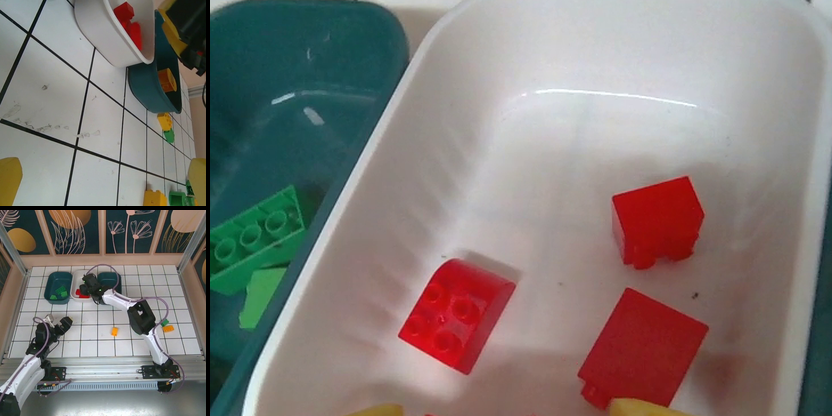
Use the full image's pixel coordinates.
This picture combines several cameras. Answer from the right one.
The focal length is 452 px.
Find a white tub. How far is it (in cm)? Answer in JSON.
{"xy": [530, 152], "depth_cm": 24.1}
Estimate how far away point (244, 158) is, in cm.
29.7
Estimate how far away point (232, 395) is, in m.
0.16
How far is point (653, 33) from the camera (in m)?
0.20
